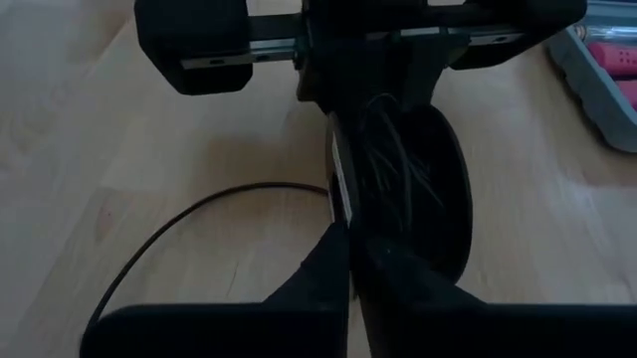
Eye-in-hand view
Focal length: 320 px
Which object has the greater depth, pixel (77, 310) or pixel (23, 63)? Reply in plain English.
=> I'd go with pixel (23, 63).
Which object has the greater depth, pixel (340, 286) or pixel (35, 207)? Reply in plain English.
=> I'd go with pixel (35, 207).
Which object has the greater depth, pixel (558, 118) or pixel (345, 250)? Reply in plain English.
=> I'd go with pixel (558, 118).
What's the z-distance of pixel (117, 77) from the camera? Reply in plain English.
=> Roughly 7.9 inches from the viewpoint.
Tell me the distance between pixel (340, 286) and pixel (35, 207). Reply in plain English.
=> Looks like 6.4 inches.
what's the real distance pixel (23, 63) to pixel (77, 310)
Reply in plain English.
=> Estimated: 6.7 inches.
